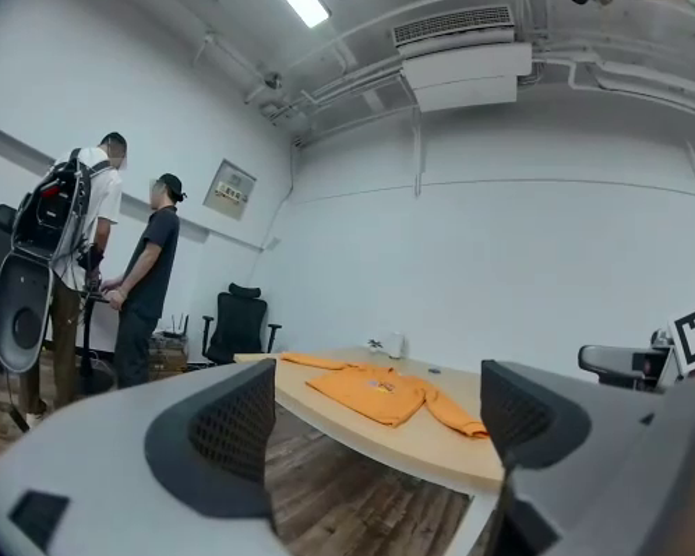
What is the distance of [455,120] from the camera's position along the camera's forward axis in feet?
4.914

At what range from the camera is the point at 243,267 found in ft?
7.652

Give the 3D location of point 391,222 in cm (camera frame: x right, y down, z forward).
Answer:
(35.7, -45.6, 166.5)

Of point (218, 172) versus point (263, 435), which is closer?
point (263, 435)

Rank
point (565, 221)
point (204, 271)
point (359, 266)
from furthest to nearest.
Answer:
point (204, 271) → point (359, 266) → point (565, 221)

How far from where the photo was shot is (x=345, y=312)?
1751 millimetres

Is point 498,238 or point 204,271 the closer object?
point 498,238

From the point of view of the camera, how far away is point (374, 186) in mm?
1844

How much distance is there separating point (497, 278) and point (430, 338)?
0.594 metres

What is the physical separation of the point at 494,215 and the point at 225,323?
247.1 cm

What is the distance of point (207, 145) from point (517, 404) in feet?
8.594

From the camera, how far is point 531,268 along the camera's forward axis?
3.319 ft

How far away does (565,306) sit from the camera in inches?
33.46

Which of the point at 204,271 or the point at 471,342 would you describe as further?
the point at 204,271

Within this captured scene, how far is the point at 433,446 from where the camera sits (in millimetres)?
406

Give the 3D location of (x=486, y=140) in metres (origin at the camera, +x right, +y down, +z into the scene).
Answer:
(1.125, -1.150, 1.300)

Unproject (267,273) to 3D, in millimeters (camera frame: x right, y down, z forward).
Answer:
(-934, -50, 2427)

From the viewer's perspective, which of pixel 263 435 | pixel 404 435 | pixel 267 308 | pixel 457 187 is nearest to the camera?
pixel 263 435

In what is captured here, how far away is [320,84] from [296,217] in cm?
152.5

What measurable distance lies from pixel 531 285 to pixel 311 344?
177.5 cm

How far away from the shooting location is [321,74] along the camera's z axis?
1.658 metres

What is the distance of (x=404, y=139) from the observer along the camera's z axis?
1.774 metres

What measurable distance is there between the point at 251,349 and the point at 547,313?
7.907 ft
